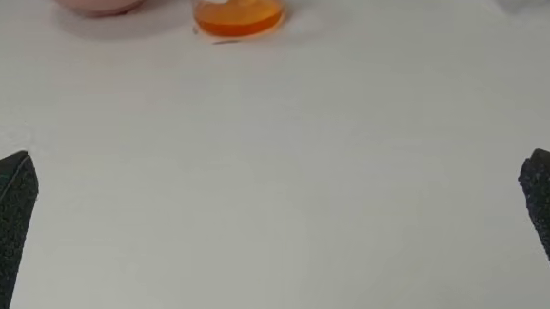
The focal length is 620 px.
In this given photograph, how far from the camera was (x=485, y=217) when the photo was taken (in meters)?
0.31

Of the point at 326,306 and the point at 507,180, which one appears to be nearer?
the point at 326,306

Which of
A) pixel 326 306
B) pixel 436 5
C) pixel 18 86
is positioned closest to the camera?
pixel 326 306

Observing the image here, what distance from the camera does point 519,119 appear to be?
0.37 m

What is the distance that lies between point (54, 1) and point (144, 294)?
370mm

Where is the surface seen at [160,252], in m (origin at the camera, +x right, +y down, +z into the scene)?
(-0.059, 0.050, 0.309)

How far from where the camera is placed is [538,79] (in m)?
0.40

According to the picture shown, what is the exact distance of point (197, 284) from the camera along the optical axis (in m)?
0.29

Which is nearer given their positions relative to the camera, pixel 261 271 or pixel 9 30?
pixel 261 271

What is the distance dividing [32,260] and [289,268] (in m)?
0.13

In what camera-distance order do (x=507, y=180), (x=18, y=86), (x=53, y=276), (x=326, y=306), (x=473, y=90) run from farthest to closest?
(x=18, y=86) → (x=473, y=90) → (x=507, y=180) → (x=53, y=276) → (x=326, y=306)

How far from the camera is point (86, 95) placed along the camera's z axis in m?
0.43

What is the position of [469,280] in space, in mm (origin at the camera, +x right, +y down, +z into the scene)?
(88, 58, 283)

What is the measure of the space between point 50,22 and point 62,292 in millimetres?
312

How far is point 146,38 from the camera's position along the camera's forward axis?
48.9 cm

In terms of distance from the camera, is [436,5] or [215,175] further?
[436,5]

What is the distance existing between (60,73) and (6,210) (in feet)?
1.25

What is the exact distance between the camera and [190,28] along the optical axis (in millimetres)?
495

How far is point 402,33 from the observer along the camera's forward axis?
0.46 m

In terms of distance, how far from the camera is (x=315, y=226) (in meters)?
0.32

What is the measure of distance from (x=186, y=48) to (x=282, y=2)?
0.282ft

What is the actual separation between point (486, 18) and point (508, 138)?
144 millimetres

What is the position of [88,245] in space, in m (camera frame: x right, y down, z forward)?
(-0.098, 0.048, 0.316)
